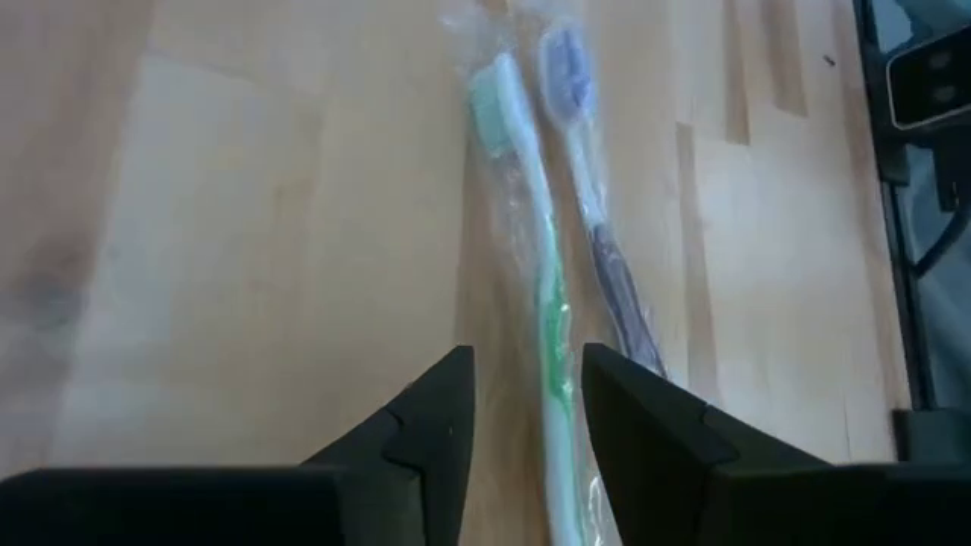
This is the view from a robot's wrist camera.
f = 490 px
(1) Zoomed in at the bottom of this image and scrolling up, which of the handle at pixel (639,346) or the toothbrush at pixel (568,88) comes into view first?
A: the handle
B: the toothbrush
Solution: A: the handle
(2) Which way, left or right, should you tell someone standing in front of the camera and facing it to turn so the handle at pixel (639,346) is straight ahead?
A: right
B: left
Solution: B: left
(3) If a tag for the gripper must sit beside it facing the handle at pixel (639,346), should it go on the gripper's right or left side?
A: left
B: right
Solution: B: right
